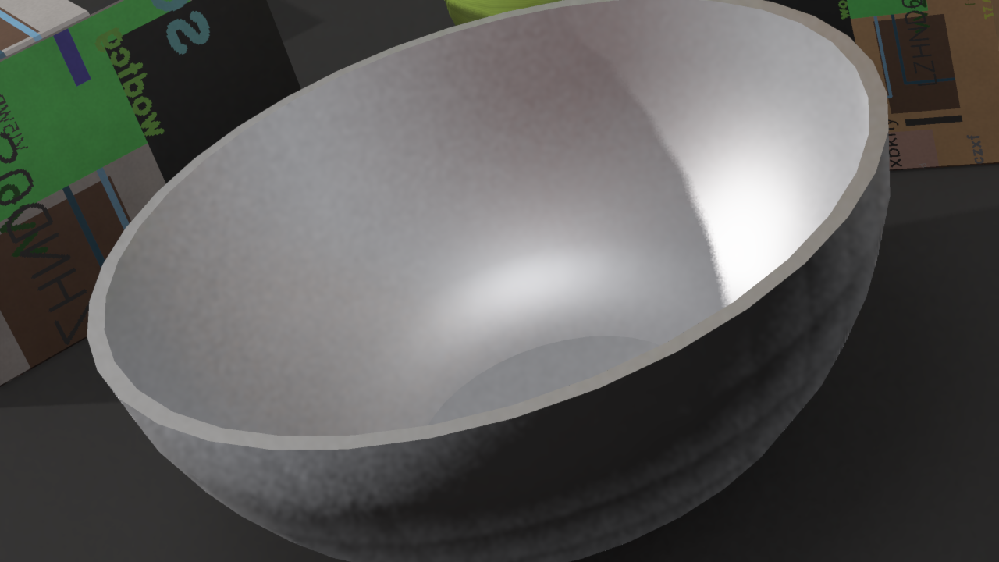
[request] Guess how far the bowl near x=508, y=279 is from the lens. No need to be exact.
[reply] 35 centimetres.
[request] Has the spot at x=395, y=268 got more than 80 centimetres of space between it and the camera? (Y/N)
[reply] N.
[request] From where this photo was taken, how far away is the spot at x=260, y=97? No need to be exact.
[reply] 41 centimetres.
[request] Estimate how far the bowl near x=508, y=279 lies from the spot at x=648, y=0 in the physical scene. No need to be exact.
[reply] 6 centimetres.
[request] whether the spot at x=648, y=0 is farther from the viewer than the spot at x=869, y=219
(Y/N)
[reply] Y.
